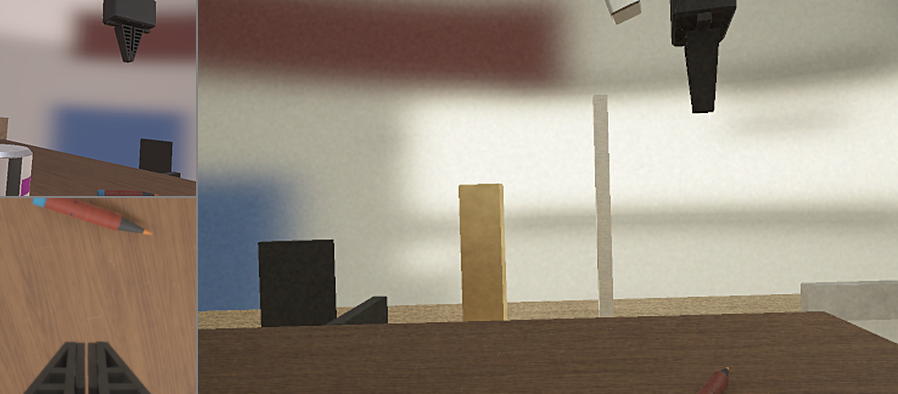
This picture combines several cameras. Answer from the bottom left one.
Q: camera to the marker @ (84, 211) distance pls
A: Approximately 0.324 metres
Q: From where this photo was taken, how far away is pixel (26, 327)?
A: Approximately 0.385 metres
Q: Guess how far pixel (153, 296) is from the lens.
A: Approximately 0.380 metres
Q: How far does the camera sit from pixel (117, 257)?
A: Approximately 0.360 metres
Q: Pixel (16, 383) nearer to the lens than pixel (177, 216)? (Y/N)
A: N
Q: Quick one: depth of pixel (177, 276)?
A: Approximately 0.372 metres
